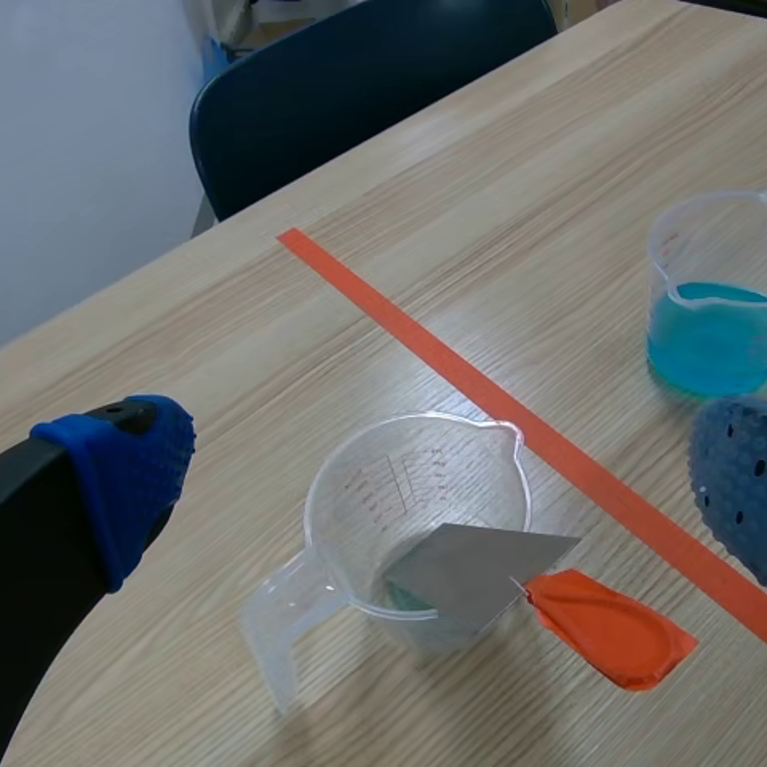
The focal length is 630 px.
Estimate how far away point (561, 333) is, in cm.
41.4
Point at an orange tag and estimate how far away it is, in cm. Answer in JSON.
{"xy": [627, 639], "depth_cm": 14.6}
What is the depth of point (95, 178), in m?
1.239
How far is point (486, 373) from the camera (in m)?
0.403
